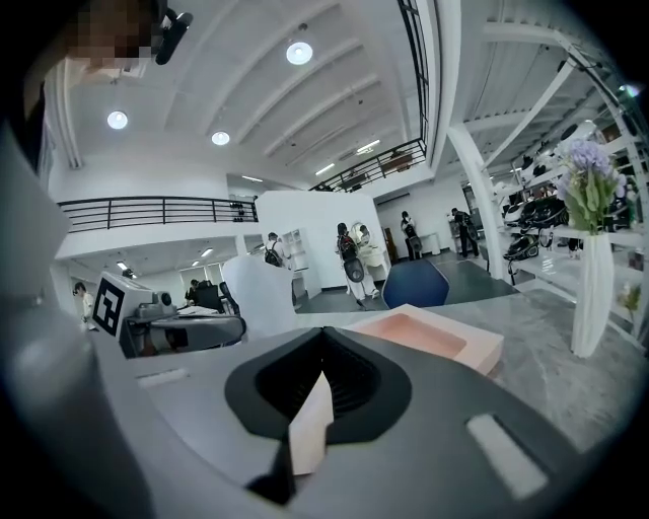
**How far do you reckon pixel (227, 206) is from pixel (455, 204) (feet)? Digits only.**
24.9

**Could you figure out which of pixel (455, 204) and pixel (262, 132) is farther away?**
pixel (262, 132)

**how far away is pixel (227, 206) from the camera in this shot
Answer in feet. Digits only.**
15.1

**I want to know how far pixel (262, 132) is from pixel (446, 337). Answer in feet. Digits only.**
24.1

